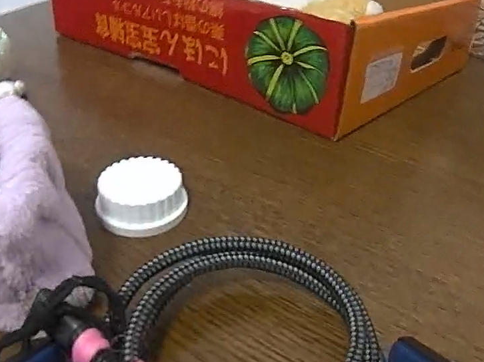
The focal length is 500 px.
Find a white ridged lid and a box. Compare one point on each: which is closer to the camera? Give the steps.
White ridged lid: pixel (143, 199), depth ≈ 20.1 cm
Box: pixel (325, 76), depth ≈ 25.3 cm
Comparison: 20.1 < 25.3
Closer to the camera: white ridged lid
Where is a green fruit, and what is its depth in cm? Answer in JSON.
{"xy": [287, 58], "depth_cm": 26.4}
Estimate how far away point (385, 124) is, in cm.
29.5
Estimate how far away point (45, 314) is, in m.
0.14
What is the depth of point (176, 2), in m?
0.30
